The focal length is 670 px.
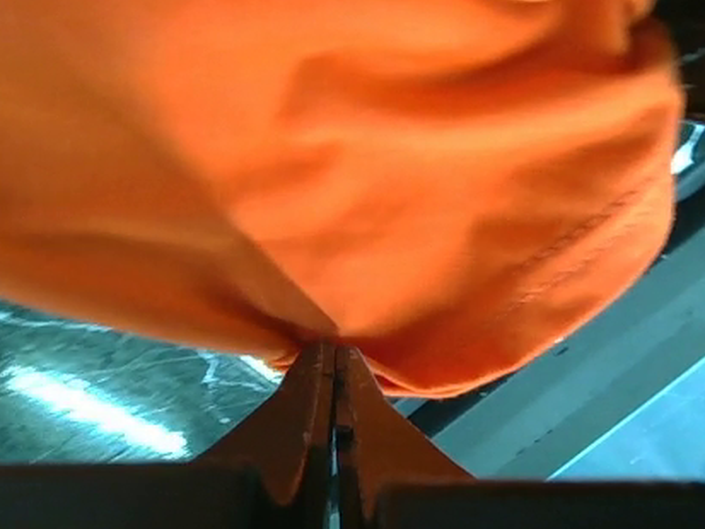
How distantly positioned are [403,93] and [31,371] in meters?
0.094

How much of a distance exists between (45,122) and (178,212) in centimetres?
2.8

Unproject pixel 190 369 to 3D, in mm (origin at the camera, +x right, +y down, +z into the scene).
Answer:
(-39, 25, 160)

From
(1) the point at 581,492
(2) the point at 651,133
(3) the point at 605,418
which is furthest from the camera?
(3) the point at 605,418

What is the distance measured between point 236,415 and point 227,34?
6.0 centimetres

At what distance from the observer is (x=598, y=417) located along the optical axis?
31.4cm

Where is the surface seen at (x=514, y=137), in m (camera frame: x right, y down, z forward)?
(0.031, -0.024, 0.128)

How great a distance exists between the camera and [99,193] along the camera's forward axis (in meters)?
0.115

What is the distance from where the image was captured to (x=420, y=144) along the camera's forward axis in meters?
0.128

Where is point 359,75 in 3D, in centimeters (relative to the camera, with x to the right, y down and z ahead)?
(0.1, -3.4, 12.0)

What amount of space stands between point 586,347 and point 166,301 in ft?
0.608

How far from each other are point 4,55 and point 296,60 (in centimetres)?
4.5

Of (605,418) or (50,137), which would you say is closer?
(50,137)

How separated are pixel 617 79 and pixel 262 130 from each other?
0.067 metres

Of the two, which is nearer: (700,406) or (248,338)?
(248,338)

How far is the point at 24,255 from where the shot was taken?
0.370ft

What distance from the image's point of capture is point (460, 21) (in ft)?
0.389

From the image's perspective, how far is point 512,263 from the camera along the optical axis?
14.4cm

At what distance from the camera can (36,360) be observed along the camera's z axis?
13.6cm

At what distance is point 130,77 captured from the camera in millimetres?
105

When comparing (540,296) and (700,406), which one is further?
(700,406)

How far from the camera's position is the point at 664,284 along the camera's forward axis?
0.852 feet

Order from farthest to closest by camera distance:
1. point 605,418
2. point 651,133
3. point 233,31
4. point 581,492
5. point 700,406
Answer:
1. point 700,406
2. point 605,418
3. point 651,133
4. point 233,31
5. point 581,492
